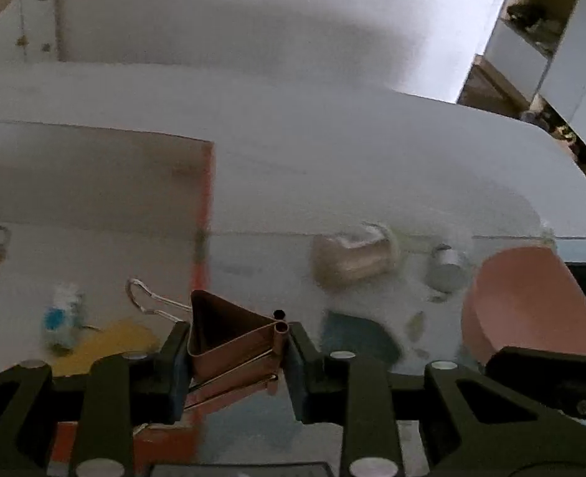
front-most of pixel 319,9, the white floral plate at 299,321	white floral plate not visible
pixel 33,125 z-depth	29.9 cm
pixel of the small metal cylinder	448,267
